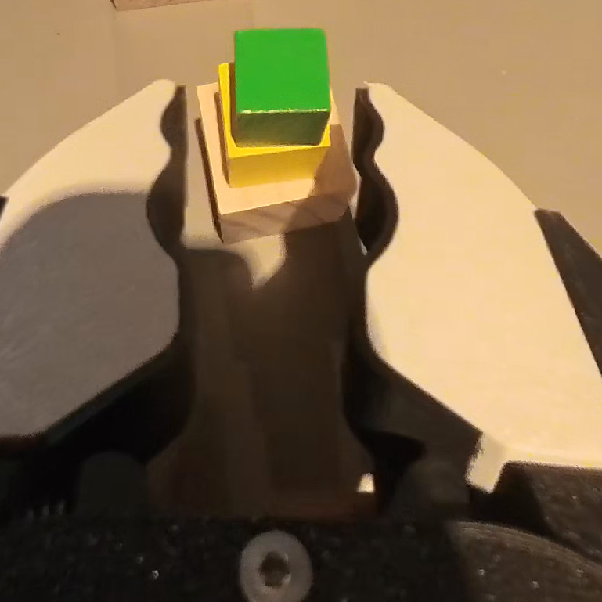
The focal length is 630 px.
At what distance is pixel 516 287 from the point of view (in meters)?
0.08

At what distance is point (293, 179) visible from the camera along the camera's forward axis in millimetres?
167

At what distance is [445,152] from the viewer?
0.331ft

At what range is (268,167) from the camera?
155 mm

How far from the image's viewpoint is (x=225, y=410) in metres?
0.20

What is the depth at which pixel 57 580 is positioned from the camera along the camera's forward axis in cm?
5.4

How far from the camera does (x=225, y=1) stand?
0.21 m

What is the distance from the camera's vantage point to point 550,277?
0.08 meters
